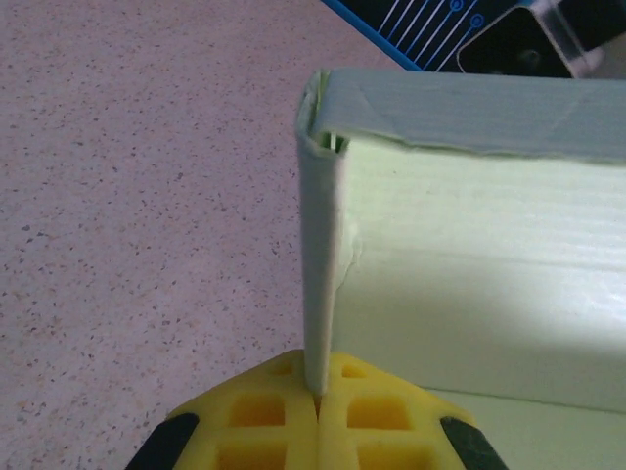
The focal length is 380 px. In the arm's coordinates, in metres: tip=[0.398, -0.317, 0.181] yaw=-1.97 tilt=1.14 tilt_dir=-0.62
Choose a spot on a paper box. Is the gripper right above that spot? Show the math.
Paper box: at (469, 255)
Spot straight below the gripper: (200, 446)
Gap right in the picture ≈ 0.031 m
Gap up in the picture ≈ 0.027 m
Picture right, in the arm's axes = (cos(yaw), sin(yaw)) = (cos(-1.97), sin(-1.97)) = (-0.389, -0.921)
Picture up, in the arm's axes = (-sin(yaw), cos(yaw)) = (0.921, -0.389)
Move = gap right × picture right + gap up × picture up = 0.031 × (-0.389, -0.921) + 0.027 × (0.921, -0.389) = (0.013, -0.039) m
New position = tip + move = (0.398, -0.317) + (0.013, -0.039) = (0.411, -0.356) m
Length of the move = √(0.013² + (-0.039)²) = 0.041 m
Lined up (within 0.02 m)? 0.041 ≥ 0.02, so no
